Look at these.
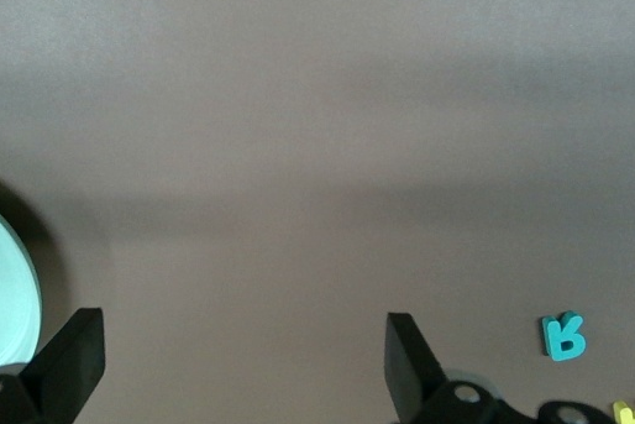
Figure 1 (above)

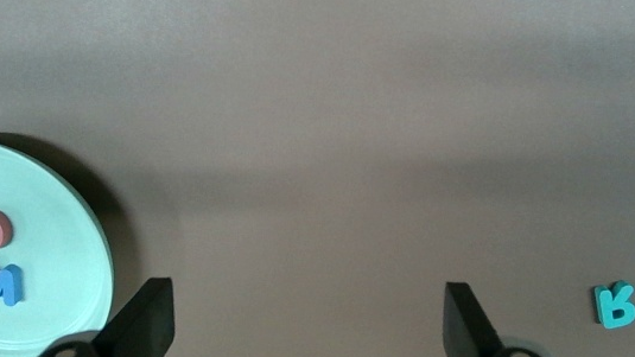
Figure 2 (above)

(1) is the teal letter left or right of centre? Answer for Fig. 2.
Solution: Right.
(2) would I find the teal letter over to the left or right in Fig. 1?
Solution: Right.
